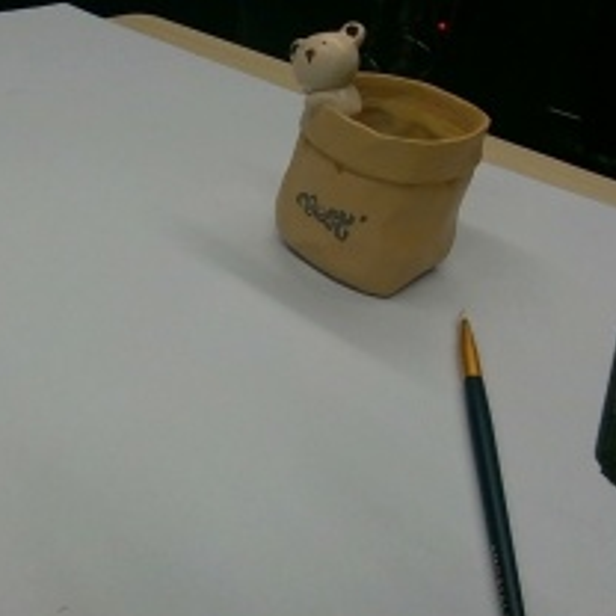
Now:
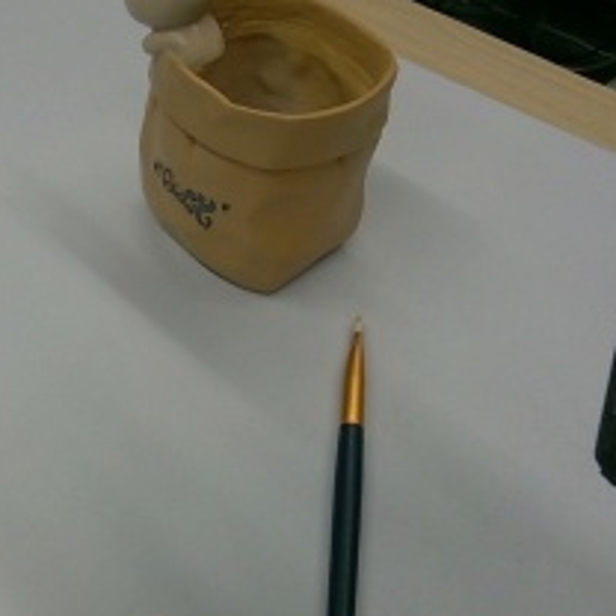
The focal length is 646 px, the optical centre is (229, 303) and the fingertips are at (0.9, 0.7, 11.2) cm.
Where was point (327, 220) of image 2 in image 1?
[434, 236]
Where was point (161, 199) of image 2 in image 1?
[301, 225]
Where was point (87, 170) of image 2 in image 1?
[230, 215]
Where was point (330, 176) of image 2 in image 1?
[442, 196]
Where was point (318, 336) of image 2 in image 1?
[428, 326]
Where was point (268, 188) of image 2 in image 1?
[399, 200]
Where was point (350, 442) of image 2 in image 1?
[476, 390]
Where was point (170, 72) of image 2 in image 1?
[327, 119]
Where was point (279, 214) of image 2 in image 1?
[404, 225]
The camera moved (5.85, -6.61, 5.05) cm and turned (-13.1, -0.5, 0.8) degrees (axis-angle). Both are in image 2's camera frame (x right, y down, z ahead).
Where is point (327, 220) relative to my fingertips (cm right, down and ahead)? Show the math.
Same point in image 1: (434, 236)
Lens distortion: small
Without the rotation = (434, 236) rotated by (13.1, 0.5, -0.8) degrees = (449, 77)
Parallax in y = 77 - 220 = -143 px
Pixels from centre = 77 - 303 = -226 px
Depth = (focal length * move down - pixels from centre * move ahead) / parallax = (646 * (-6.61) - (-226) * 5.05) / (-143) = (-4270.06 - (-1141.3)) / (-143) = -3128.76 / (-143) = 21.9 cm
Right of the camera = (x - centre x) * depth / focal length = (327 - 229) * 21.9 / 646 = 3.3 cm
Down from the camera = (y - centre y) * depth / focal length = (220 - 303) * 21.9 / 646 = -2.8 cm
Offset = (right, down, depth) - fingertips = (3.3, -2.8, 21.9) - (0.9, 0.7, 11.2) = (2.4, -3.5, 10.7) cm
Would closing now pinch that exact spot? no
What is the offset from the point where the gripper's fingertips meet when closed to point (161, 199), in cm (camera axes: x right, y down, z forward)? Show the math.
Same point in image 1: (301, 225)
Lens distortion: small
Without the rotation = (301, 225) rotated by (13.1, 0.5, -0.8) degrees = (309, 67)
Parallax in x = 309 - 161 = 148 px
Pixels from centre = 309 - 229 = 80 px
Depth = (focal length * move right - pixels from centre * move ahead) / parallax = (646 * 5.85 - 80 * 5.05) / 148 = (3779.1 - 404) / 148 = 3375.1 / 148 = 22.8 cm
Right of the camera = (x - centre x) * depth / focal length = (161 - 229) * 22.8 / 646 = -2.4 cm
Down from the camera = (y - centre y) * depth / focal length = (199 - 303) * 22.8 / 646 = -3.7 cm
Offset = (right, down, depth) - fingertips = (-2.4, -3.7, 22.8) - (0.9, 0.7, 11.2) = (-3.3, -4.4, 11.6) cm
Would closing now pinch that exact spot? no
